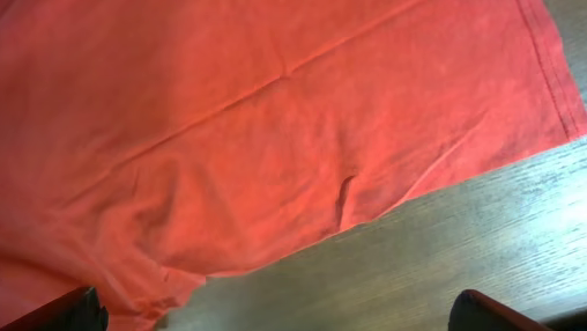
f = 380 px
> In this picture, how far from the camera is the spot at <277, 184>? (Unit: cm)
Roughly 30.5 cm from the viewpoint.
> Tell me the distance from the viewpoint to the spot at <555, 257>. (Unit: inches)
11.5 in or so.
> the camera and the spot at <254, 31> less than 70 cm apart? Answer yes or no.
yes
